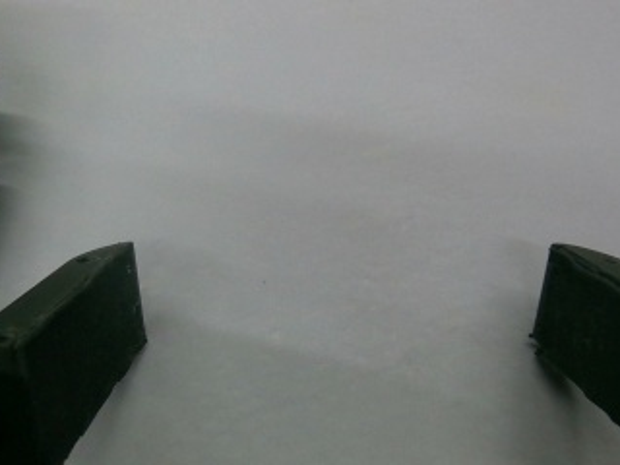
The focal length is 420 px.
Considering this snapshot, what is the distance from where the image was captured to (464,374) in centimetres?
10.2

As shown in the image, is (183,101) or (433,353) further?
(183,101)

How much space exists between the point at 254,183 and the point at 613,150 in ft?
0.365

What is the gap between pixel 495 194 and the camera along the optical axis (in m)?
0.123

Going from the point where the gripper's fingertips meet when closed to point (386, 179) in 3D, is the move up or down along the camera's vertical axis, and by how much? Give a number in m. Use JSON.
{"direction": "up", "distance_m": 0.022}

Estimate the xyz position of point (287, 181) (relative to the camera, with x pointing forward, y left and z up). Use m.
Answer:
(0.127, 0.007, 0.015)

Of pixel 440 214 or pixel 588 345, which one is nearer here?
pixel 588 345

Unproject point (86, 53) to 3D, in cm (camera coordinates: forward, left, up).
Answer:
(15.2, 8.2, 6.6)

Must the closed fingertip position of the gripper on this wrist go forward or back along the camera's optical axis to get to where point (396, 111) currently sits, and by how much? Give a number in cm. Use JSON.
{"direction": "forward", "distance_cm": 2.6}

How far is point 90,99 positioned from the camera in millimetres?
142

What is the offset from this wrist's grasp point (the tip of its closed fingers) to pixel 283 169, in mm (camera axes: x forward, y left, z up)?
(16, 15, 26)

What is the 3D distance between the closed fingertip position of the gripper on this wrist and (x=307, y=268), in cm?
0.9

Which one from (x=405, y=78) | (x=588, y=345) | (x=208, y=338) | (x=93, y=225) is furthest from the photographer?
(x=405, y=78)

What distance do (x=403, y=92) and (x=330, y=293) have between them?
0.247 ft

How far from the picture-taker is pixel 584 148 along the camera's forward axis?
131 mm

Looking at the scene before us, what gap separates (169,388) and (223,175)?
0.065 meters

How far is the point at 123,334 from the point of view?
3.19 inches

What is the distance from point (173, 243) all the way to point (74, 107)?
6.5cm

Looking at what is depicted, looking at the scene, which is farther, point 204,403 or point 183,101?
point 183,101

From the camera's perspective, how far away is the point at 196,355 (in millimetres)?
90

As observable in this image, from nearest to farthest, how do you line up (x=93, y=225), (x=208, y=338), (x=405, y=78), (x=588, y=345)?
(x=588, y=345), (x=208, y=338), (x=93, y=225), (x=405, y=78)

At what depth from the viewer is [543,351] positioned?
0.312 ft

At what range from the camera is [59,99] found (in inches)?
5.61

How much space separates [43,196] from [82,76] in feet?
0.162

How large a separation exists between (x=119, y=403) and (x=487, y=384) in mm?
83

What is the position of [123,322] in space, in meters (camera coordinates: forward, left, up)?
(0.081, 0.036, -0.017)

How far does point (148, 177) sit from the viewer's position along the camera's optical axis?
128 millimetres
